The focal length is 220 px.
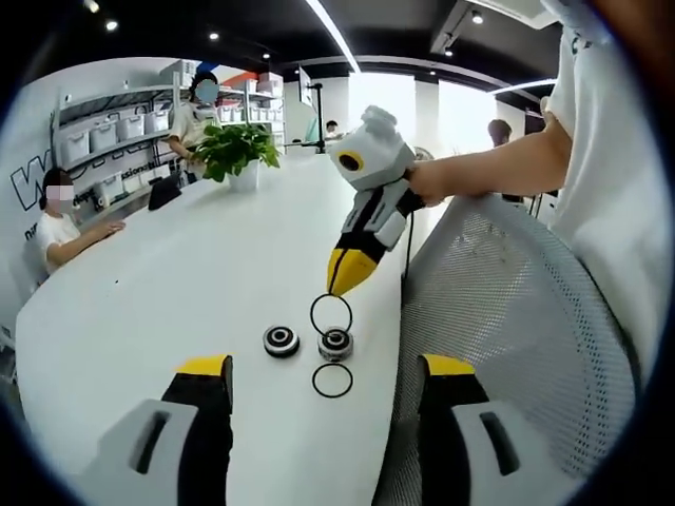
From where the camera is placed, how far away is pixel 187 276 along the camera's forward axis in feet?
1.203

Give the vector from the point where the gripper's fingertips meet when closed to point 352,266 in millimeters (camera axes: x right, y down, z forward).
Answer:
(14, -50, 87)

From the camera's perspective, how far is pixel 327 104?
15.864ft

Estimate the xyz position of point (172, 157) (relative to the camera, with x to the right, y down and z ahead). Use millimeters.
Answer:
(-2173, -1337, 2195)

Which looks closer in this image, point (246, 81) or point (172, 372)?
point (172, 372)

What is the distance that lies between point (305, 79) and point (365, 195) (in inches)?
85.85

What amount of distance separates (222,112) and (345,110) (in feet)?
11.370

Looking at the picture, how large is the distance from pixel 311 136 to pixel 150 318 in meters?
2.263

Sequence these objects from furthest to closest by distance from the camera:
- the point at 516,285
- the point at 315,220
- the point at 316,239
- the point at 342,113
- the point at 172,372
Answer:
1. the point at 342,113
2. the point at 315,220
3. the point at 316,239
4. the point at 172,372
5. the point at 516,285

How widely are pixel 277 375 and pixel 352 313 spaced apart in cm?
13.4

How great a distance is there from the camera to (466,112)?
4.034 m

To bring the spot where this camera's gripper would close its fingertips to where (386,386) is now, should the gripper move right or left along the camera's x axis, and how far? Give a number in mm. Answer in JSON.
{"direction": "right", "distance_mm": 54}

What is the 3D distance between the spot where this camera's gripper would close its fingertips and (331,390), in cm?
12.4

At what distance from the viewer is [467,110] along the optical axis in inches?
157.31

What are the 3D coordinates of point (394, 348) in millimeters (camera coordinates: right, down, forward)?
(76, 114, 252)

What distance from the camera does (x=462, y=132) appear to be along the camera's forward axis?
4.333 m

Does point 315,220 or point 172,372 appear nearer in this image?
point 172,372

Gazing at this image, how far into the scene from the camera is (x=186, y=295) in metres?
0.321

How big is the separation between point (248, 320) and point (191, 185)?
1.213m

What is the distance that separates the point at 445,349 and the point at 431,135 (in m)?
5.921

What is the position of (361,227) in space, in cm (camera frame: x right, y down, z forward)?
(2.9, -3.2, 23.7)

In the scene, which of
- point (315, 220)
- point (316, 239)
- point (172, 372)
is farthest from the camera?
point (315, 220)

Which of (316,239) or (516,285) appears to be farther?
(316,239)

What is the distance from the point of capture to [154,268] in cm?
38.6

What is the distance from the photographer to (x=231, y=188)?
0.856m

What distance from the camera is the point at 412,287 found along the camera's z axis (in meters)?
0.345

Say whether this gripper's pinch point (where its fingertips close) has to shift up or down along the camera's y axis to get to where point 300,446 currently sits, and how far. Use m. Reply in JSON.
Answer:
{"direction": "down", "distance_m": 0.120}
